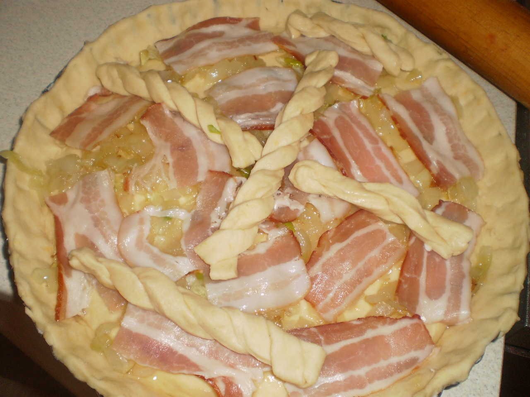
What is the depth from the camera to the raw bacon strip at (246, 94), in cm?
34.6
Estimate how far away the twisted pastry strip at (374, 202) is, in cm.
30.6
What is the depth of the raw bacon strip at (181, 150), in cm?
32.7
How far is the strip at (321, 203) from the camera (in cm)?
32.8
